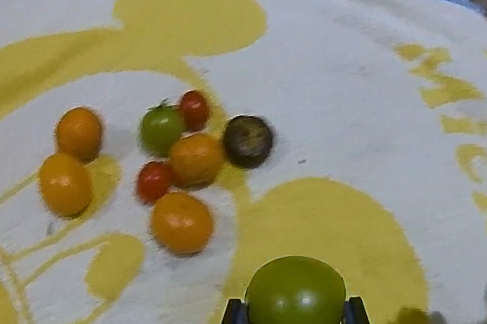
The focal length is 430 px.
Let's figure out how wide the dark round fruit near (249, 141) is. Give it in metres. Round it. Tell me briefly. It's about 0.04 m across.
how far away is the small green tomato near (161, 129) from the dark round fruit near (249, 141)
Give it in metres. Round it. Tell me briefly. They're about 0.06 m apart.
